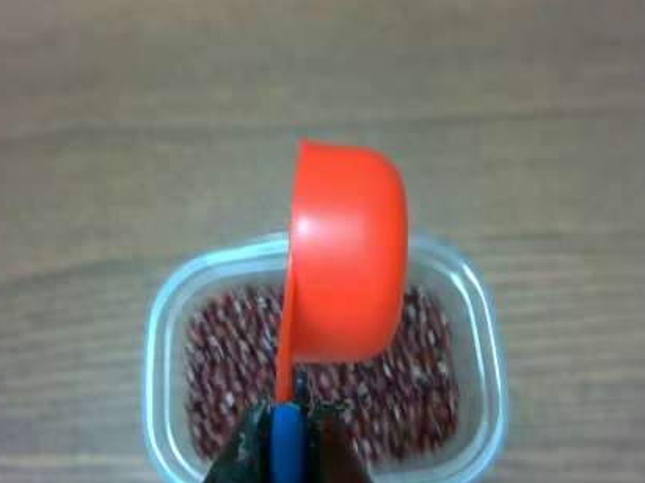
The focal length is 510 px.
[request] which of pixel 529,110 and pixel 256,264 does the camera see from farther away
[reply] Pixel 529,110
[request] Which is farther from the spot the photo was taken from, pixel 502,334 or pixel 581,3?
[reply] Pixel 581,3
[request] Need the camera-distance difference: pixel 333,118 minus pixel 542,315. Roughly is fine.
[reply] Around 50mm
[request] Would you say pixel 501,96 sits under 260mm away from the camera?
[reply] No
